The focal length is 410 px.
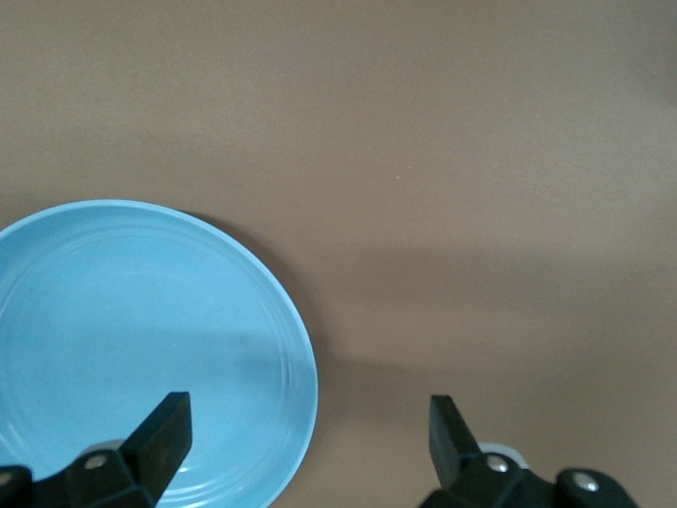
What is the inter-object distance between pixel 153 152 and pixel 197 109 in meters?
0.033

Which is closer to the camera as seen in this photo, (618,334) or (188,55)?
(188,55)

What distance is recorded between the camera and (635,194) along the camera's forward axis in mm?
223

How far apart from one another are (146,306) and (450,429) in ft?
0.585

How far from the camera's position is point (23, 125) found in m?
0.214

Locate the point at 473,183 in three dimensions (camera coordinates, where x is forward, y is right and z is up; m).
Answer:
(0.221, 0.072, 0.039)

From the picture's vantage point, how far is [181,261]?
0.223 metres

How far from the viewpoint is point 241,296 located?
0.226 m

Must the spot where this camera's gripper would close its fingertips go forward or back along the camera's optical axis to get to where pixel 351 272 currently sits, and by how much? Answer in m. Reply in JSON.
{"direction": "forward", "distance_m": 0.065}

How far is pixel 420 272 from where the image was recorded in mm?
229

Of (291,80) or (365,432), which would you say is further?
(365,432)

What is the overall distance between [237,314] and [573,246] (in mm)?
192

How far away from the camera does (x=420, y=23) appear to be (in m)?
0.207

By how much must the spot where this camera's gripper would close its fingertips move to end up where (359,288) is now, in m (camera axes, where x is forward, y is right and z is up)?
(0.067, 0.021, 0.041)

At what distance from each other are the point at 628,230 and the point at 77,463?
0.267m

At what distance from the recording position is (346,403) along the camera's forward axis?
24.2 centimetres

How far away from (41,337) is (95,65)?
0.499 feet

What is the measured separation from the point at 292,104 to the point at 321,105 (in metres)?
0.015

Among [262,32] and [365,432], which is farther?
[365,432]

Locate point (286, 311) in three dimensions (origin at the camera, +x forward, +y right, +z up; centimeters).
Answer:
(21.6, -2.9, -2.9)

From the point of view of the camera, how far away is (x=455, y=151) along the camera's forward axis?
0.218 meters

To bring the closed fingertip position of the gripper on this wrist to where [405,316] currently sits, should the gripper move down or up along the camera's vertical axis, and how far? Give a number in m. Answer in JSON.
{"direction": "up", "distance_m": 0.025}

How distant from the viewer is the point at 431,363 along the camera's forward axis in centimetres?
23.8

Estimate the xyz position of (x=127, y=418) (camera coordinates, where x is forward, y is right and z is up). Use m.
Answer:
(0.238, -0.126, -0.096)

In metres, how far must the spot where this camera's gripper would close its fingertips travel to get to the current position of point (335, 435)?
0.096
